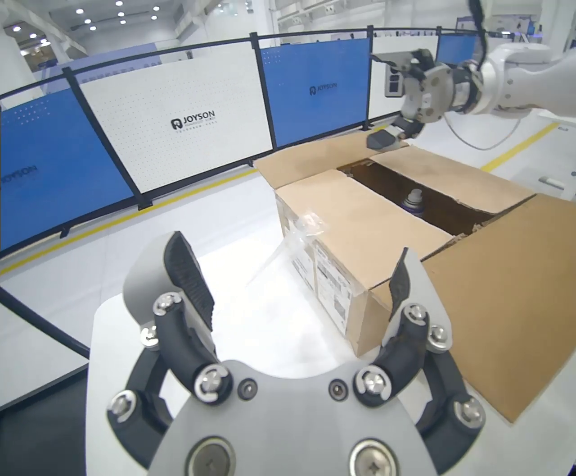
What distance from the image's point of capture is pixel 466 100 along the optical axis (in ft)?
0.926

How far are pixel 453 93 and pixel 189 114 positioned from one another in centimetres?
224.4

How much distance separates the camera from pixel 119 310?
0.405 metres

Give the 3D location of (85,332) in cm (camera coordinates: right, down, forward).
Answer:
(-113.3, 51.3, 109.7)

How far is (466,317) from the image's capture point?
150 mm

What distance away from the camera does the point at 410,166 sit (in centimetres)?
35.1

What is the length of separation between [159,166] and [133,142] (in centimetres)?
27.4

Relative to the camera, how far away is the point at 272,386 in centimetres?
5.8

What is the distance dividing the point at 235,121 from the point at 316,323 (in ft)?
7.775

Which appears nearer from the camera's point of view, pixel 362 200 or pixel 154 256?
pixel 154 256

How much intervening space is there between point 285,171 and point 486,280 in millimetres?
319

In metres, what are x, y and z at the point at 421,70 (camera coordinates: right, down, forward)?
(0.166, -0.218, 0.264)

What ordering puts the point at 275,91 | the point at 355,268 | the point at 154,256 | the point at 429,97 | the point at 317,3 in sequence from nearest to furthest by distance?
the point at 154,256, the point at 355,268, the point at 429,97, the point at 275,91, the point at 317,3

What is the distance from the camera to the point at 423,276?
10.4cm

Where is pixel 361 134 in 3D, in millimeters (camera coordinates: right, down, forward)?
(148, -225, 462)

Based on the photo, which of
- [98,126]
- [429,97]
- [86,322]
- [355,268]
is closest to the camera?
[355,268]

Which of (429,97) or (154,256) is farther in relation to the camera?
(429,97)

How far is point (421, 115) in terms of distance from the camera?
298 mm

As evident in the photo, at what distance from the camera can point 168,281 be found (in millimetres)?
81

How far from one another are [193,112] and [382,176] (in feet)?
7.038

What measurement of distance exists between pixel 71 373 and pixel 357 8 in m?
6.749

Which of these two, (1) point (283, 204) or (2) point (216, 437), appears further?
(1) point (283, 204)

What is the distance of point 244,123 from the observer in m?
2.251
